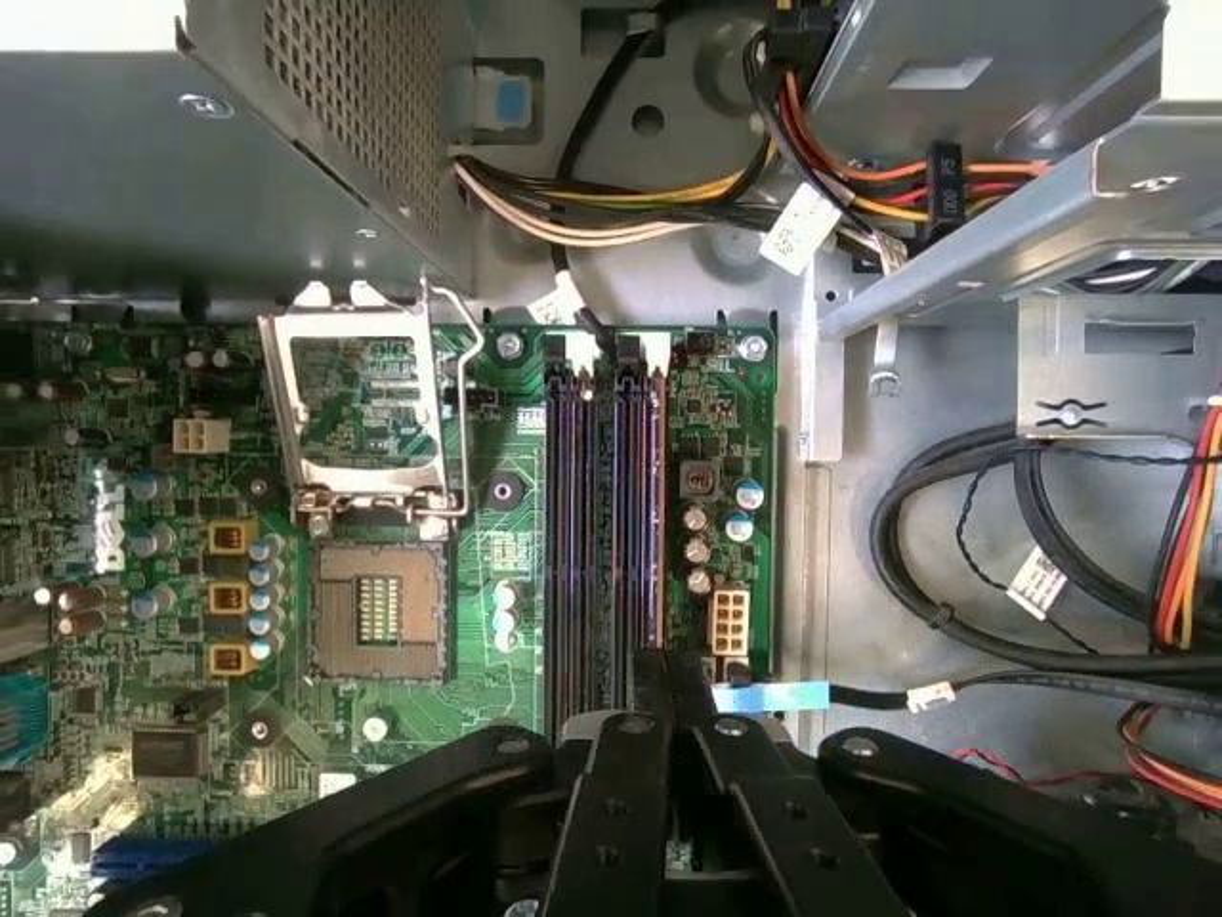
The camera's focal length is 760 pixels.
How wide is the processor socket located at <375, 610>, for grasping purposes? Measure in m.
0.040

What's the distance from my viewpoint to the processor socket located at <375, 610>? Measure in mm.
229

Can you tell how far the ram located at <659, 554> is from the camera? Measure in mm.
216

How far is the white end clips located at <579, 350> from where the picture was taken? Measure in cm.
20.9

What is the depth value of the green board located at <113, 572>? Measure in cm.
23.1

